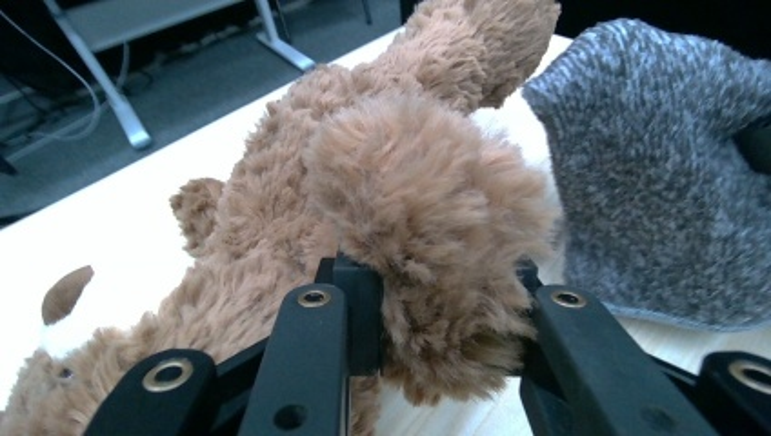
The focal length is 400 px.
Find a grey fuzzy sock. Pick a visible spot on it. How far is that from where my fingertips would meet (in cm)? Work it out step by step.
Where the fingertips would meet: pixel (419, 244), depth ~ 11.4 cm
Grey fuzzy sock: pixel (646, 95), depth ~ 15.2 cm
Ahead = object depth - fingertip depth = 15.2 - 11.4 = 3.8 cm
Right of the fingertips ~ 9.2 cm
Down from the fingertips ~ -5.5 cm
Straight-line distance = sqrt(ahead**2 + right**2 + down**2) = sqrt(3.8**2 + 9.2**2 + (-5.5)**2) = 11.4 cm
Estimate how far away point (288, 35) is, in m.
2.040
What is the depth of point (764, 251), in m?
0.161
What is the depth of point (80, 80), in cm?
162.7
